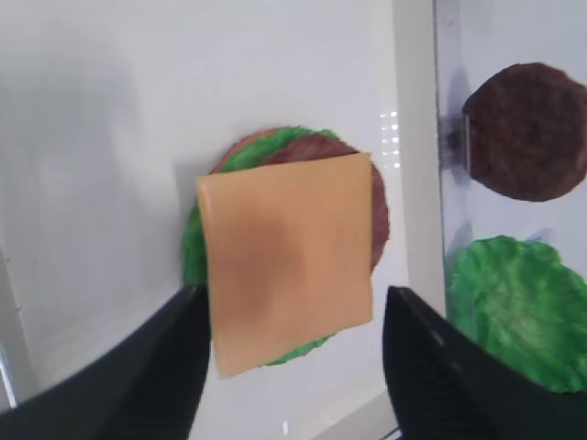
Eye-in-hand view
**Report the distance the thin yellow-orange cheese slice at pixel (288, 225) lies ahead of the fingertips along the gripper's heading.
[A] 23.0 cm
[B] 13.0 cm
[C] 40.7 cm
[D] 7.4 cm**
D

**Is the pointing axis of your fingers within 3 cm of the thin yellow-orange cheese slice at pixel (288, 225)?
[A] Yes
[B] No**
A

